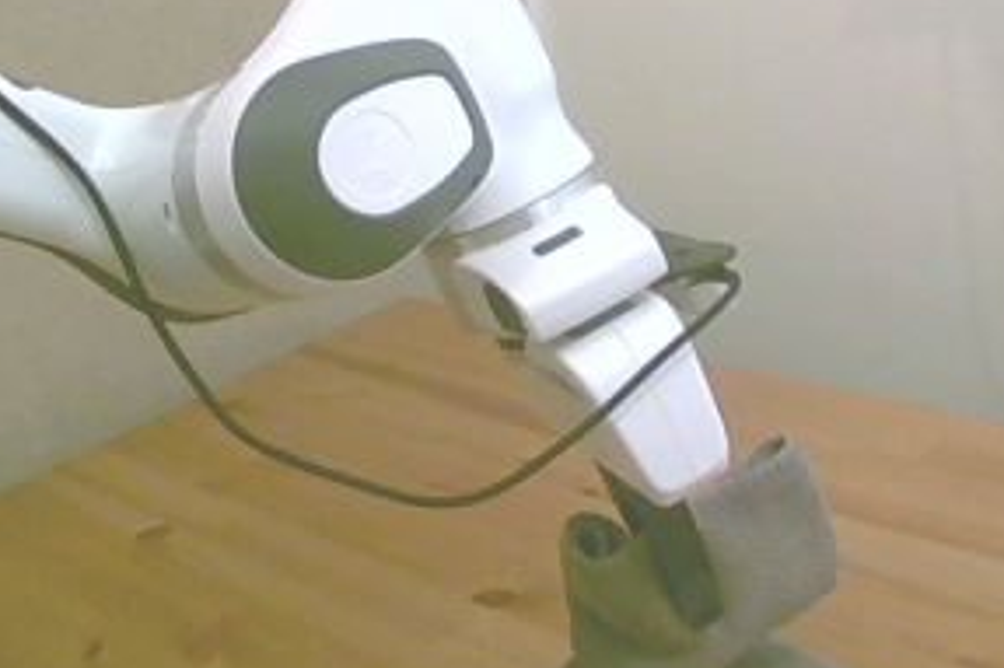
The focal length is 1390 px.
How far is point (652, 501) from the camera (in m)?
0.623
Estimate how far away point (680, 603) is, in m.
0.642
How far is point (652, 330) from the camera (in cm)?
54.4
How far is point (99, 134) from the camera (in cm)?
57.9
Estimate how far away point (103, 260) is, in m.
0.577
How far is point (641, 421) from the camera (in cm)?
53.6
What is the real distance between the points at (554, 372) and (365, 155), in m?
0.167
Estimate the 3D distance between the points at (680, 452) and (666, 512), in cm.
9.9
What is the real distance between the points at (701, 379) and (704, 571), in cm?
14.3
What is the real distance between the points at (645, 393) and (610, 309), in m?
0.035
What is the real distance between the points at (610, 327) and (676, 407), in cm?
4.1
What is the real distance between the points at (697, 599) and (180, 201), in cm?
30.1
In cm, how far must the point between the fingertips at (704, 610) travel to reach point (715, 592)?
1.4
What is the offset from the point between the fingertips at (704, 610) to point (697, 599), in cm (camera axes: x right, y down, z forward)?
-0.4, -0.9, -1.1
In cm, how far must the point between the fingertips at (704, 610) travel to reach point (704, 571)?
2.5
